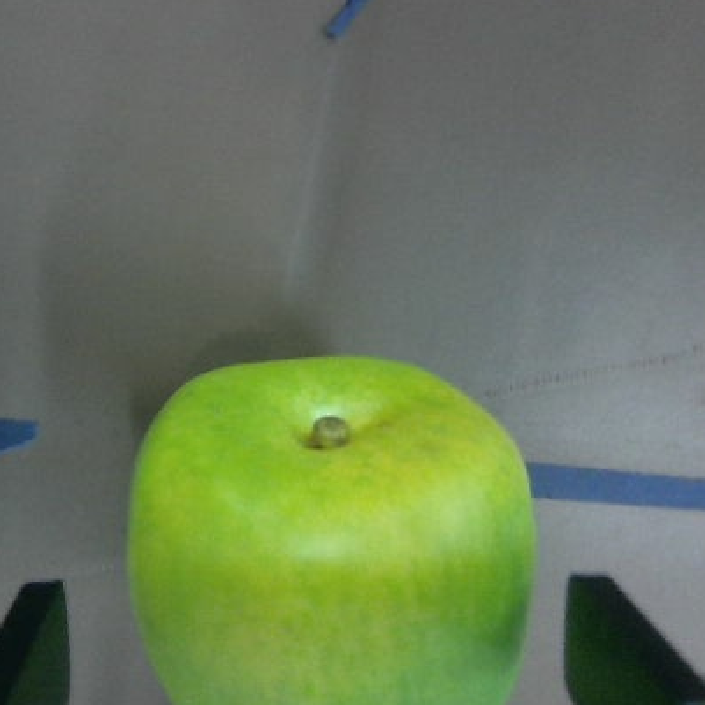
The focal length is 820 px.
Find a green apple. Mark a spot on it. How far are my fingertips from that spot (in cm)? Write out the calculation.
Where the fingertips would meet: at (310, 596), depth: about 16.0 cm
Green apple: at (334, 524), depth: about 14.0 cm
Ahead = object depth - fingertip depth = 14.0 - 16.0 = -2.0 cm
Right of the fingertips: about 0.3 cm
Down from the fingertips: about -2.0 cm
Distance = sqrt(ahead^2 + right^2 + down^2) = sqrt((-2.0)^2 + 0.3^2 + (-2.0)^2) = 2.8 cm
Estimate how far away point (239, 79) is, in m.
0.17
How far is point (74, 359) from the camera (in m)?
0.18
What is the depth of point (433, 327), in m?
0.20
